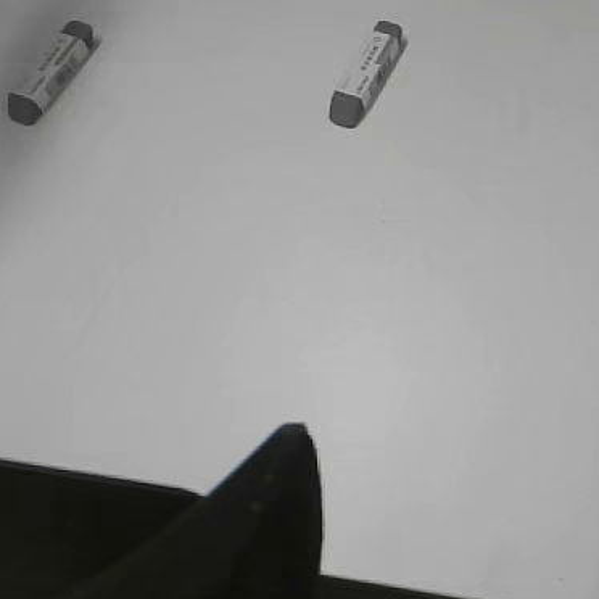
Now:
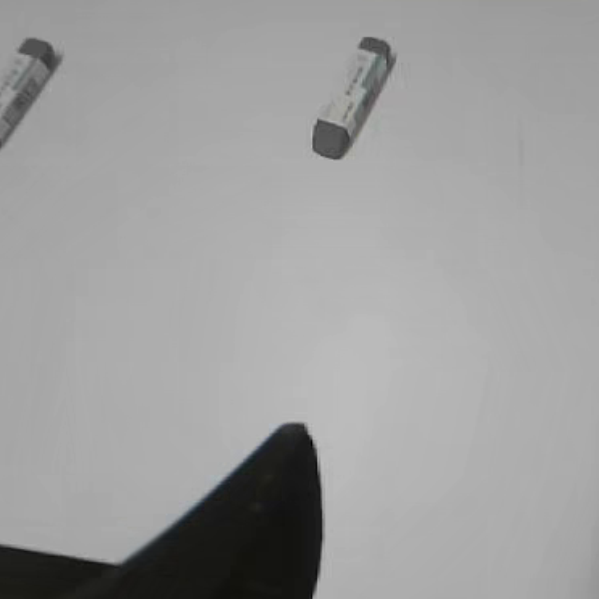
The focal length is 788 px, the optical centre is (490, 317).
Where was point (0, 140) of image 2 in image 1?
[41, 110]
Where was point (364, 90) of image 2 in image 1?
[378, 66]
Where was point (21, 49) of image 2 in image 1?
[64, 29]
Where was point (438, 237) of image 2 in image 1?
[445, 194]
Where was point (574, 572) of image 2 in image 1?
[569, 488]
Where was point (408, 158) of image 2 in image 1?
[417, 127]
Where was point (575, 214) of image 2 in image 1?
[572, 175]
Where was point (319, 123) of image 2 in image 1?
[336, 94]
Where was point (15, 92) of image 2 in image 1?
[57, 67]
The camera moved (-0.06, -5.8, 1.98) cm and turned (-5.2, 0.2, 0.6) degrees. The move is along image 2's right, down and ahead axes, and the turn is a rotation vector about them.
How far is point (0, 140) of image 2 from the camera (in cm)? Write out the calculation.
Match in image 1: (41, 110)
Lens distortion: small
With the camera's turn undone = (41, 110) rotated by (5.2, -0.2, -0.6) degrees = (22, 36)
Shift in y = 36 - 140 = -104 px
Pixels from centre = 36 - 317 = -281 px
Depth = (focal length * move down - pixels from centre * move ahead) / shift = (788 * (-5.8) - (-281) * 1.98) / (-104) = (-4570.4 - (-556.38)) / (-104) = -4014.02 / (-104) = 38.6 cm
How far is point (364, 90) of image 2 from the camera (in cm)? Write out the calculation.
Match in image 1: (378, 66)
Lens distortion: small
With the camera's turn undone = (378, 66) rotated by (5.2, -0.2, -0.6) degrees = (368, -14)
Shift in y = -14 - 90 = -104 px
Pixels from centre = -14 - 317 = -331 px
Depth = (focal length * move down - pixels from centre * move ahead) / shift = (788 * (-5.8) - (-331) * 1.98) / (-104) = (-4570.4 - (-655.38)) / (-104) = -3915.02 / (-104) = 37.6 cm
